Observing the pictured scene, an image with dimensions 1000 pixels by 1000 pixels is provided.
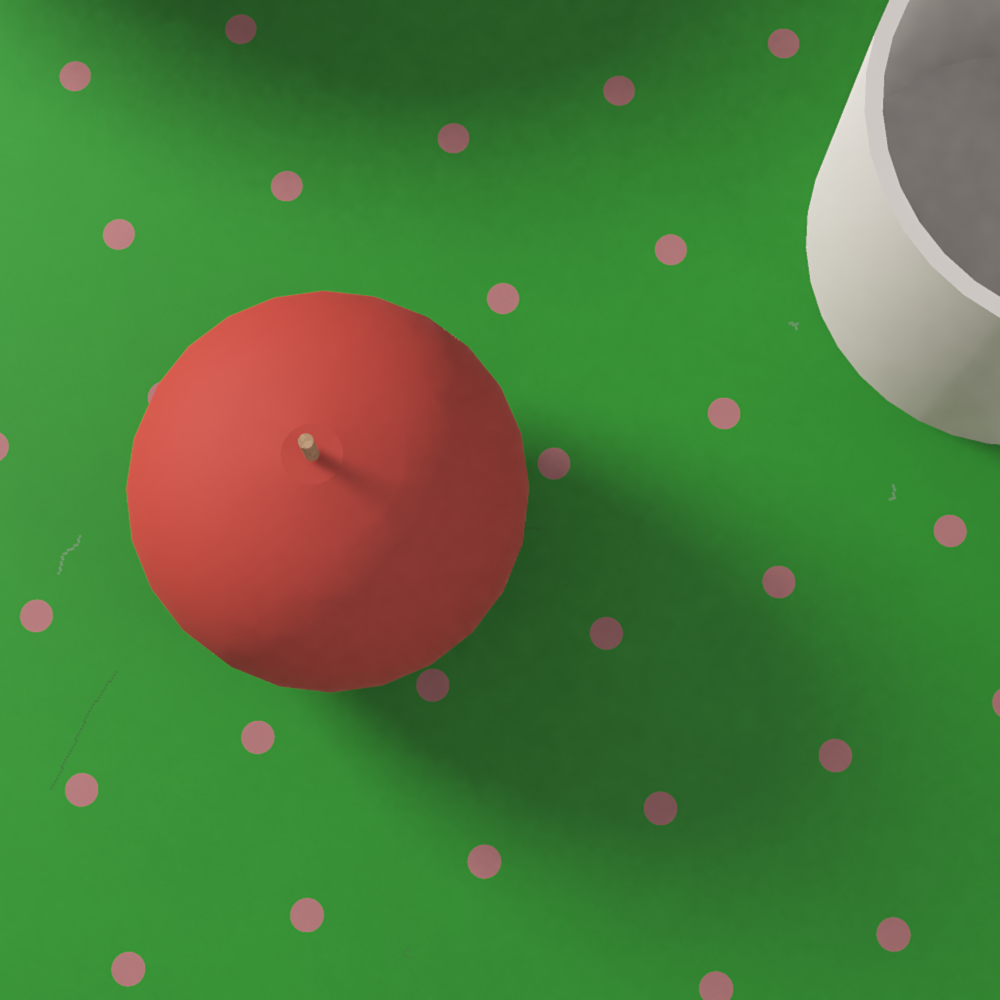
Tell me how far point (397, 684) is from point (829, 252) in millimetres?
116

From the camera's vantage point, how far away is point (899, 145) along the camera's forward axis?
0.432m

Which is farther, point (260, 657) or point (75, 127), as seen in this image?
point (75, 127)

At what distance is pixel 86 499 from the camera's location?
425 millimetres

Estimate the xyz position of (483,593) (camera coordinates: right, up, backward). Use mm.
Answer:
(-3, -16, -378)

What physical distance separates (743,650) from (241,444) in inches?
4.46

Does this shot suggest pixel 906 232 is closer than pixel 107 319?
Yes

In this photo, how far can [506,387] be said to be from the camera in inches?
16.85

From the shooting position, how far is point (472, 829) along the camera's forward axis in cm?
41.2

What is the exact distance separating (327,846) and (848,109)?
6.57 inches

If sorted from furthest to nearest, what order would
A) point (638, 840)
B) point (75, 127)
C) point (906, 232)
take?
point (75, 127) > point (638, 840) > point (906, 232)

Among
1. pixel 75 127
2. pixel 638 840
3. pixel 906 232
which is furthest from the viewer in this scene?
pixel 75 127

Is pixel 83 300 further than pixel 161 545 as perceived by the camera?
Yes

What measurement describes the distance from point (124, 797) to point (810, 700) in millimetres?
132

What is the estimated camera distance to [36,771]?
1.362 ft

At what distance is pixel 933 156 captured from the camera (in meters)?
0.431

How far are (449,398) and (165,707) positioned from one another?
0.094m

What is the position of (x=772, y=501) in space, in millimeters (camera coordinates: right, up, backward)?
(53, 0, -423)

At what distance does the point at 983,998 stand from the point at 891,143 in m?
0.167

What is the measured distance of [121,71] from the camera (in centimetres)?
44.1

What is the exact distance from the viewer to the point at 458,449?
36.6 centimetres

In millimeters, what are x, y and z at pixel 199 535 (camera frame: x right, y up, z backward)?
(-50, -6, -362)

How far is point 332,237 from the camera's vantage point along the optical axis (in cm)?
43.4
